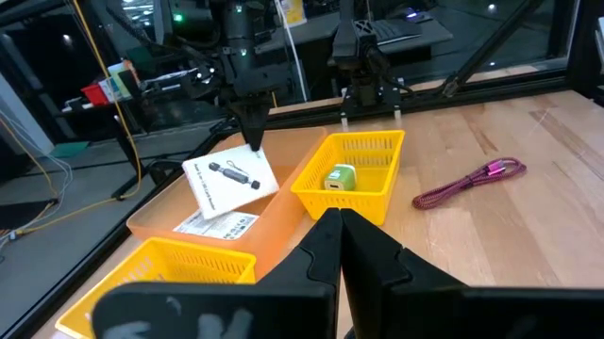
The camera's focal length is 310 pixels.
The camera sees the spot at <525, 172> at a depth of 370 mm.
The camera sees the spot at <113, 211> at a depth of 2487 mm.
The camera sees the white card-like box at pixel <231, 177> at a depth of 416 mm.
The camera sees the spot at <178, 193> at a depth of 433 mm.
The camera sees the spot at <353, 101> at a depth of 661 mm.
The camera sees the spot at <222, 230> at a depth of 389 mm.
